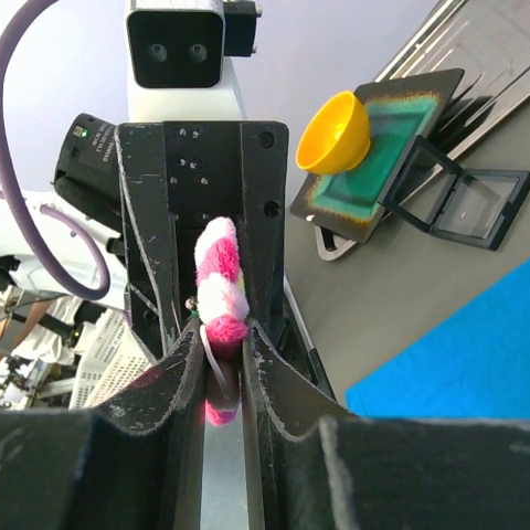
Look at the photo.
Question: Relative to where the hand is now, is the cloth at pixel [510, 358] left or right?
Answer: That's right.

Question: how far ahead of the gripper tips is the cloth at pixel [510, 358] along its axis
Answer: Something like 67 mm.

